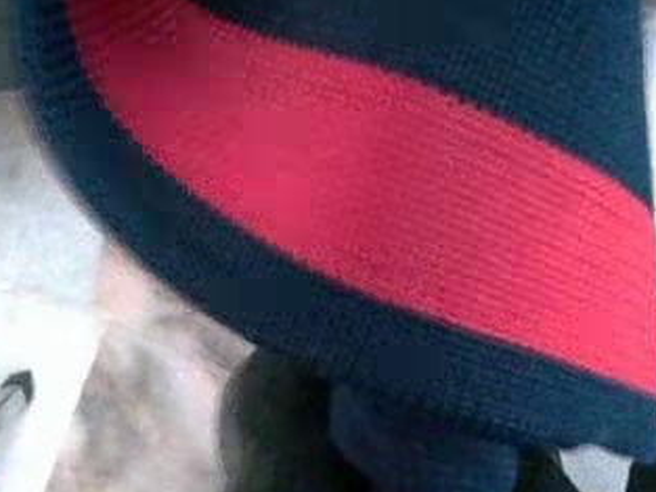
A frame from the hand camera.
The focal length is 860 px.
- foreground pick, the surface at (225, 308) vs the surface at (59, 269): the surface at (225, 308)
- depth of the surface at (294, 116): 6.7 cm
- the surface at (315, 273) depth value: 6.3 cm
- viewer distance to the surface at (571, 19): 6.7 cm
